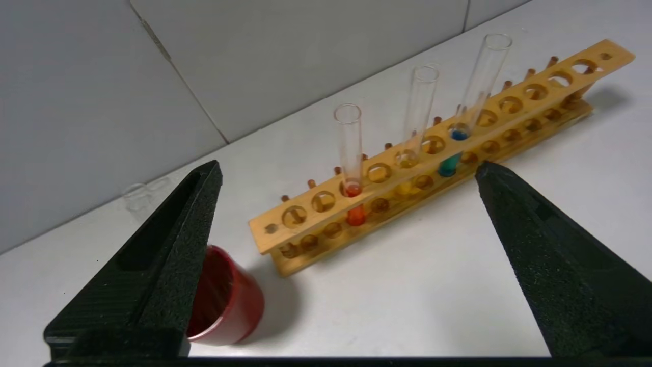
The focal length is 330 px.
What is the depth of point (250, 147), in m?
0.47
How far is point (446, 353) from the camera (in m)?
0.30
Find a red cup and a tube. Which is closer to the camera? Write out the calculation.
Red cup: pixel (234, 288), depth ≈ 27.4 cm
Tube: pixel (496, 44), depth ≈ 22.6 cm
Compare the depths: 22.6 < 27.4
Answer: tube
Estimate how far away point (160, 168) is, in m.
0.46
